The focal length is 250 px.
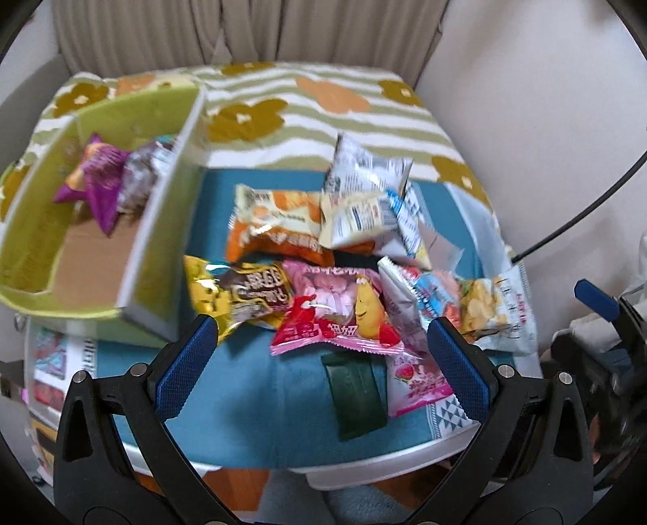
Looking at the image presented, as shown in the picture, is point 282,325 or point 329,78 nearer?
point 282,325

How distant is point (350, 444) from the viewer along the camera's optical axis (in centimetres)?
18.9

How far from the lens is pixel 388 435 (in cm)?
19.6

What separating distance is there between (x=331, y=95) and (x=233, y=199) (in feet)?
2.52

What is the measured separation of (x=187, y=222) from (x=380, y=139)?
0.70 metres

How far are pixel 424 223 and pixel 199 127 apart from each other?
33.4 cm

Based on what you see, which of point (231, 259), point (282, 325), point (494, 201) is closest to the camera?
point (282, 325)

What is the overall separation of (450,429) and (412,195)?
335 millimetres

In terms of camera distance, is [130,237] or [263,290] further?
[130,237]

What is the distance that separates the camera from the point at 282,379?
0.22 meters

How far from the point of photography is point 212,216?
0.30m

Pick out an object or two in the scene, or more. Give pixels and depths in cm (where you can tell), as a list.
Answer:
- purple bag (99,184)
- brown bag (139,180): 24.5 cm
- small table (250,440): 17.8 cm
- green box (157,259): 17.4 cm

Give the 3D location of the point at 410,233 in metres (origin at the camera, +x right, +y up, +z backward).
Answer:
(0.083, 0.015, -0.225)

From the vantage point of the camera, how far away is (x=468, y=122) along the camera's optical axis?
0.86 metres

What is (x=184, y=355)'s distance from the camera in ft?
0.24

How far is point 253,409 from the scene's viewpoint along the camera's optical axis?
0.20m

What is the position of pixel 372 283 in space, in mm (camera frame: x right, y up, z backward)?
(44, -30, -218)

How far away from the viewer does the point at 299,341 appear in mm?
193
